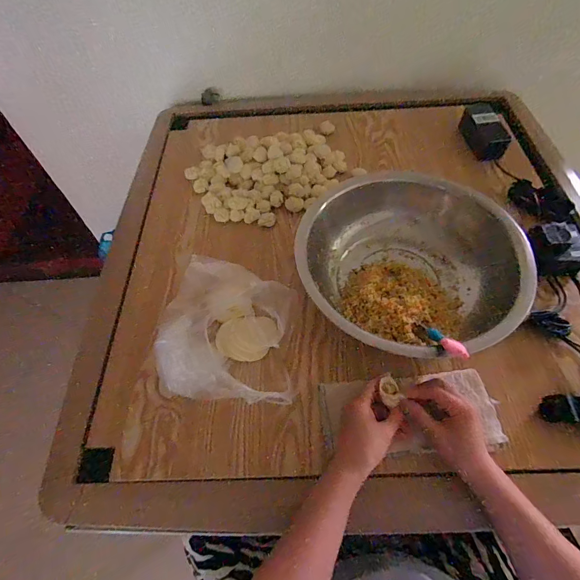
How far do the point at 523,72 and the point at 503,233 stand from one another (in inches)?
45.94

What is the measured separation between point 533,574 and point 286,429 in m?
0.300

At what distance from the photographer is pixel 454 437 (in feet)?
1.403

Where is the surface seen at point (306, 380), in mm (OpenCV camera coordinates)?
(24, 132, 516)

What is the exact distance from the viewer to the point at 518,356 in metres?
0.524

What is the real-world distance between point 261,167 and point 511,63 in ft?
3.959

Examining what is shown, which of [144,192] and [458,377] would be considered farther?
[144,192]

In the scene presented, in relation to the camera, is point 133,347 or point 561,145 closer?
point 133,347

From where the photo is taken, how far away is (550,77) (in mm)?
1266

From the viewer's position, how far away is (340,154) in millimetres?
769

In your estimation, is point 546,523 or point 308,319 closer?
point 546,523

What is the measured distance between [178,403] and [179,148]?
24.14 inches

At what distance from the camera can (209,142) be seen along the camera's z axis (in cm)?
84.7

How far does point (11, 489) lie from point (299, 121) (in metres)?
0.862

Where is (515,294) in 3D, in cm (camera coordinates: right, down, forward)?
(31.0, 0.6, 48.7)

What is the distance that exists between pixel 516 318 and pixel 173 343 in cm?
46.0

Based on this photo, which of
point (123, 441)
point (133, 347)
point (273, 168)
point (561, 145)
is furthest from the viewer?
point (561, 145)

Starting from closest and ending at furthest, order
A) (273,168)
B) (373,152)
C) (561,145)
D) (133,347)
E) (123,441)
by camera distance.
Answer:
(123,441), (133,347), (273,168), (373,152), (561,145)

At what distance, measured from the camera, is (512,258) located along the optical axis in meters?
0.525

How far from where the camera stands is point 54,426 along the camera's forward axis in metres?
0.500

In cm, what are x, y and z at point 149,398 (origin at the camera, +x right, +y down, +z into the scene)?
(-20.2, 15.7, 51.2)

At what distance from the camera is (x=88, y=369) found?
0.588 m

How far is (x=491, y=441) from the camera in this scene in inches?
17.98
